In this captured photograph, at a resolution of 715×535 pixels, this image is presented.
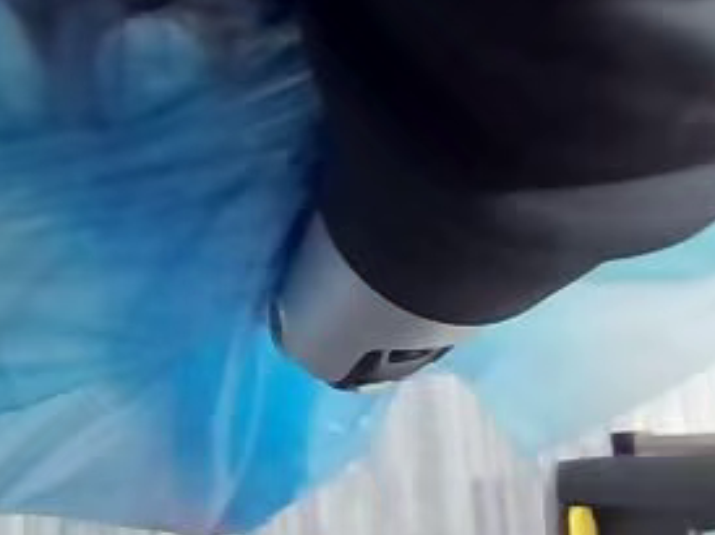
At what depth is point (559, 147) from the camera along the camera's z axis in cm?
6.9

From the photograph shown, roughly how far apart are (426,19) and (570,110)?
0.014m

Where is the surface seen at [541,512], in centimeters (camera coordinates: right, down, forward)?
(32.2, 42.9, 141.5)

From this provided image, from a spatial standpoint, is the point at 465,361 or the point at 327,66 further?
the point at 465,361

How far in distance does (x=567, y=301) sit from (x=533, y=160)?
90 mm

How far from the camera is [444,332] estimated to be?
0.112m

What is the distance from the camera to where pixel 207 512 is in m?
0.167

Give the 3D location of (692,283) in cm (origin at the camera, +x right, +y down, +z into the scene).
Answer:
(7.3, 0.3, 17.3)

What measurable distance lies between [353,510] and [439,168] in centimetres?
102.2

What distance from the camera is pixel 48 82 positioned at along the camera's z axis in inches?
4.26

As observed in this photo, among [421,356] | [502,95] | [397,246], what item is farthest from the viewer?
[421,356]

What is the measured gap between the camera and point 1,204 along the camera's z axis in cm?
10.9

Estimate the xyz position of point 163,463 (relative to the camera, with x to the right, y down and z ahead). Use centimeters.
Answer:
(-3.8, 3.8, 15.7)

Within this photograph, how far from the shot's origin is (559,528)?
146.1cm

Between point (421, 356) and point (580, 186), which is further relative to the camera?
point (421, 356)

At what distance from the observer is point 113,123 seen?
0.350 ft

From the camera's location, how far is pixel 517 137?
0.225 ft

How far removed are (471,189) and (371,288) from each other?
29 millimetres

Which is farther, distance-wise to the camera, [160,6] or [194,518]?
[194,518]

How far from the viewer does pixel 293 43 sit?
11.5cm

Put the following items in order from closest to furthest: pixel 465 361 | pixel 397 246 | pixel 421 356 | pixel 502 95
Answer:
pixel 502 95 < pixel 397 246 < pixel 421 356 < pixel 465 361

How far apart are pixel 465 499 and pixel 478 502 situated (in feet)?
0.146

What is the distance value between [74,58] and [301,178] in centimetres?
3.7
